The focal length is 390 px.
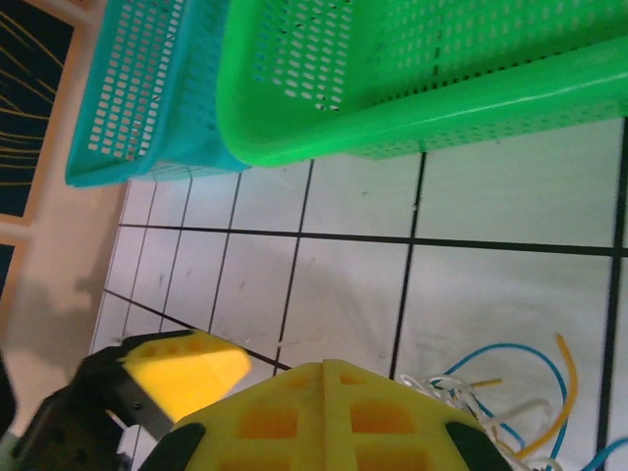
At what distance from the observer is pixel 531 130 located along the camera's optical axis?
0.609 feet

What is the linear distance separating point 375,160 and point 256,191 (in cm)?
13.2

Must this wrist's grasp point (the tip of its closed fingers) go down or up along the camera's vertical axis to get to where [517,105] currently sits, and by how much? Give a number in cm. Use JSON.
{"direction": "up", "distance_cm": 7.3}

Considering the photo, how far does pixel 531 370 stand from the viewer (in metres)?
0.177

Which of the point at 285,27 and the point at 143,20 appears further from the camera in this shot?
the point at 143,20

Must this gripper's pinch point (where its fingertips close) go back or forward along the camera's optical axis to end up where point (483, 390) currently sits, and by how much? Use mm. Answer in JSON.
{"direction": "forward", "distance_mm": 97}

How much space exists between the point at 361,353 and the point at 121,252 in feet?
1.469

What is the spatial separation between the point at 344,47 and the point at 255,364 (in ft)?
0.824

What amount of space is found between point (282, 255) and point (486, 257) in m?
0.161

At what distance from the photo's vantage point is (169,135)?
275 millimetres

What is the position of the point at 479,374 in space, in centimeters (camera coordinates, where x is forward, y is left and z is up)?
(19.2, -8.3, -6.7)

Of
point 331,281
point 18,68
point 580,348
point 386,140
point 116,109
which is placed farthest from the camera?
point 18,68

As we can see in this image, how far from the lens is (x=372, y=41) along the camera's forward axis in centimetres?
27.9

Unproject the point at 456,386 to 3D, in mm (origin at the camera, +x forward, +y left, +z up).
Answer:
(198, -73, -75)

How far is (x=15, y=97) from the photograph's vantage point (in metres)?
0.555

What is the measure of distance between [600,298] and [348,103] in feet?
0.632

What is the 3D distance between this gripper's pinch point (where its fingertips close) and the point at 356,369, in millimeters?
13

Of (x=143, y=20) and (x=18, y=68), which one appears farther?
(x=18, y=68)

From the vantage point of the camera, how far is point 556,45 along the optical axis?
0.635 feet

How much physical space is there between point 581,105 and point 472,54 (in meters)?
0.143

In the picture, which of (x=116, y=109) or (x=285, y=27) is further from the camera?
(x=116, y=109)

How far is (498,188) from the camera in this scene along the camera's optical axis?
0.668 feet

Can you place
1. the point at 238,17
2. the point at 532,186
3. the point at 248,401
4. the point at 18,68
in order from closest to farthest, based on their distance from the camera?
the point at 248,401 < the point at 532,186 < the point at 238,17 < the point at 18,68

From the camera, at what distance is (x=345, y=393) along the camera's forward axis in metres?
0.073

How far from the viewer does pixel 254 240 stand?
0.344 metres

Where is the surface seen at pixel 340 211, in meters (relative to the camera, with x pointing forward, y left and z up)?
(0.278, -0.020, 0.020)

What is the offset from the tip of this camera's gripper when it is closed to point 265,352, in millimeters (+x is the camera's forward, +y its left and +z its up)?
(212, 40, -55)
